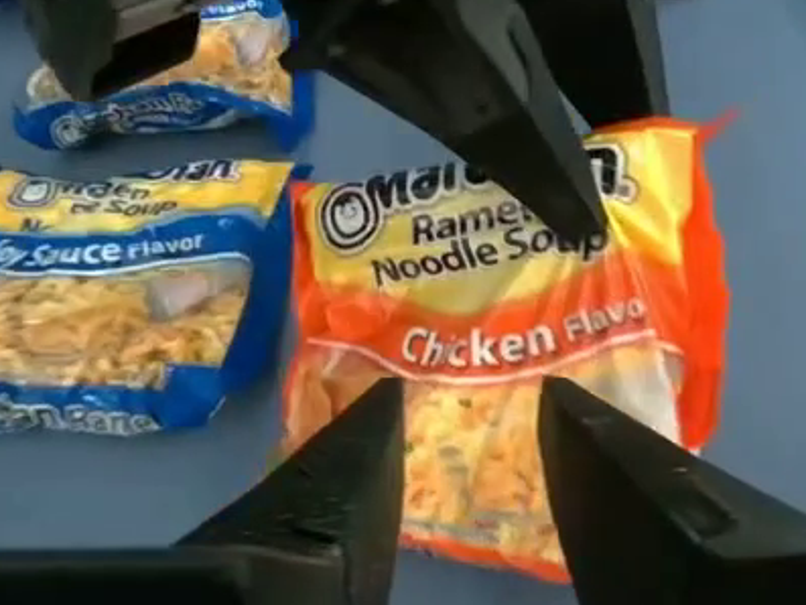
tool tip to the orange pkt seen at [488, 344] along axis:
5.0 cm.
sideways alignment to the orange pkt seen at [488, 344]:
Right: 0.6 cm.
